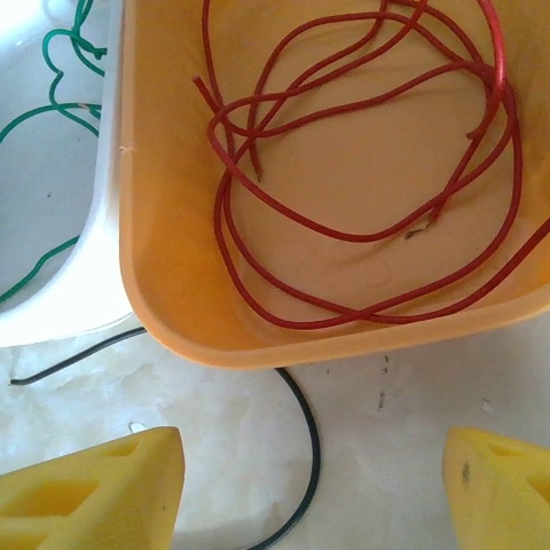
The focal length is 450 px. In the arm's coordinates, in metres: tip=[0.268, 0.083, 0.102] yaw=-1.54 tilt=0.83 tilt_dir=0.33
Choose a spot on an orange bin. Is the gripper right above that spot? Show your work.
Orange bin: pixel (354, 171)
Spot straight below the gripper: (384, 443)
Error right in the picture ≈ -0.006 m
Error up in the picture ≈ 0.120 m
Picture right, in the arm's axes = (cos(yaw), sin(yaw)) = (cos(-1.54), sin(-1.54)) = (0.031, -1.000)
Picture up, in the arm's axes = (-sin(yaw), cos(yaw)) = (1.000, 0.031)
Move = error right * picture right + error up * picture up = -0.006 * (0.031, -1.000) + 0.120 * (1.000, 0.031) = (0.120, 0.010) m
New position = tip + move = (0.268, 0.083) + (0.120, 0.010) = (0.388, 0.093) m
Distance to move = sqrt(0.120^2 + 0.010^2) = 0.120 m
Lined up (within 0.02 m)? 0.120 >= 0.02, so no
